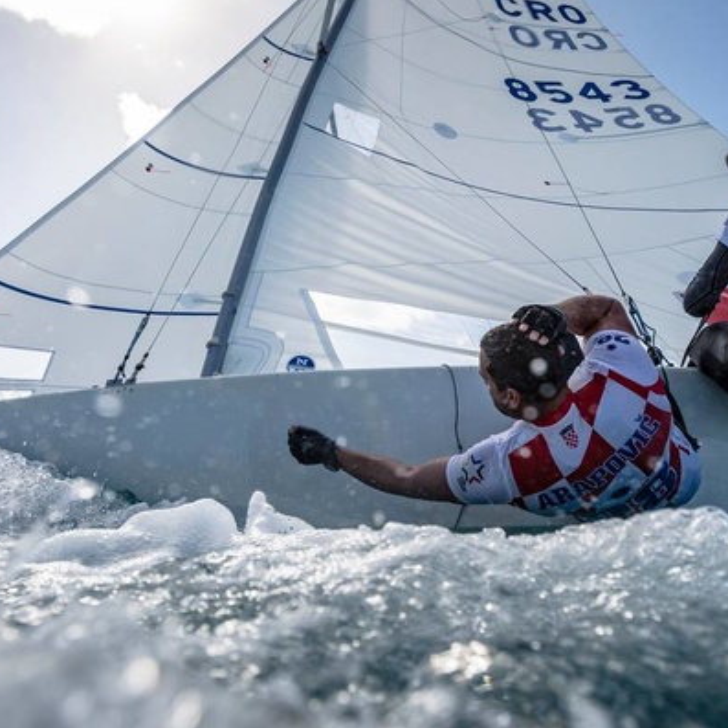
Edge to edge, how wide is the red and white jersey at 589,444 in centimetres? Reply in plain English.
Around 57 centimeters across.
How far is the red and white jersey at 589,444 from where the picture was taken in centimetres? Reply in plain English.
It's roughly 218 centimeters from the lens.
